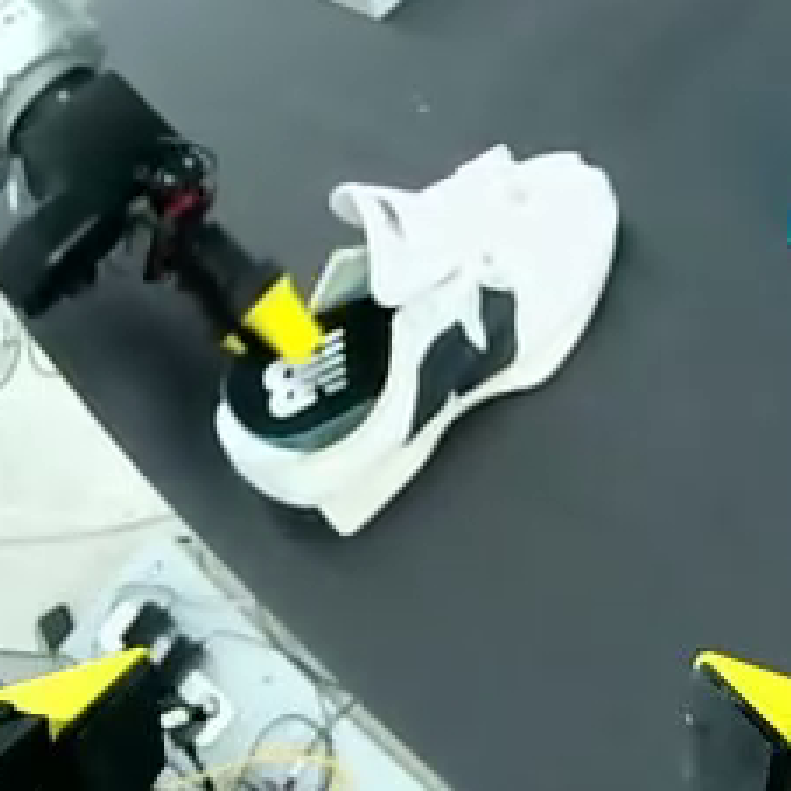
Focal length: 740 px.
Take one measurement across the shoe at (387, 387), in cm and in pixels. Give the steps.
Physical span ~ 25.0 cm
Opposite edges: (316, 514), (518, 158)
Span in the image = sqrt((518 - 316)**2 + (514 - 158)**2) = 409 px
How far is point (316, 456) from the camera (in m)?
0.392
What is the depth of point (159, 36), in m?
0.668
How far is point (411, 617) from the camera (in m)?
0.437
